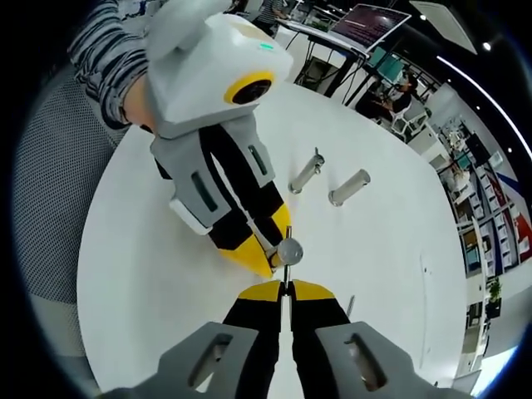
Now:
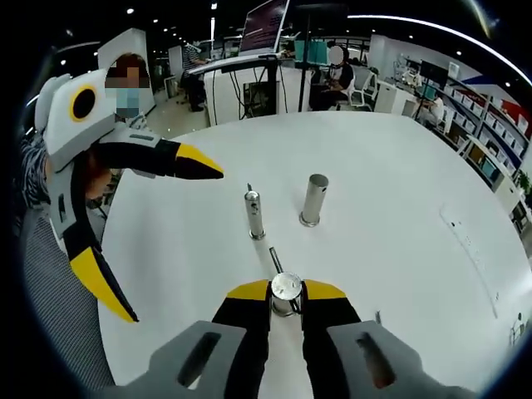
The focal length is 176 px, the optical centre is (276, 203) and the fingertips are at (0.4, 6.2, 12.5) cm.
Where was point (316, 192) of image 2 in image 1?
[357, 183]
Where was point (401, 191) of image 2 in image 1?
[403, 222]
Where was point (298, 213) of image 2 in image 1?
[329, 190]
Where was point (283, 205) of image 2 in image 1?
[320, 177]
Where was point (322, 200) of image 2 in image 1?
[356, 191]
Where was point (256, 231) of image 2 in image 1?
[298, 185]
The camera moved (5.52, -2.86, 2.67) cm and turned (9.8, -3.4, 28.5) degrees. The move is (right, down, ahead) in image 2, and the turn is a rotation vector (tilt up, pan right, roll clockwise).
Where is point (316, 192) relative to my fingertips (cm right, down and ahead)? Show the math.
Match in image 1: (357, 183)
Lens distortion: too large to triangulate
Estimated depth ≈ 17.0 cm
Right of the camera = (x − centre x) × depth ÷ focal length = (316 − 276) × 17.0 ÷ 176 = 3.9 cm
Down from the camera = (y − centre y) × depth ÷ focal length = (192 − 203) × 17.0 ÷ 176 = -1.1 cm
From the fingertips = (right, down, depth) − fingertips = (3.9, -1.1, 17.0) − (0.4, 6.2, 12.5) = (3.5, -7.3, 4.5) cm
Is that point where the fingertips would close? no
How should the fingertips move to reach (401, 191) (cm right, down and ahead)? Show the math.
Match in image 1: (403, 222)
Lens distortion: too large to triangulate
Estimated depth ≈ 25.6 cm
Right of the camera ≈ 22.3 cm
Down from the camera ≈ -2.1 cm
From the fingertips = (right, down, depth) − fingertips = (22.3, -2.1, 25.6) − (0.4, 6.2, 12.5) = (21.9, -8.3, 13.1) cm
Is that point where the fingertips would close? no
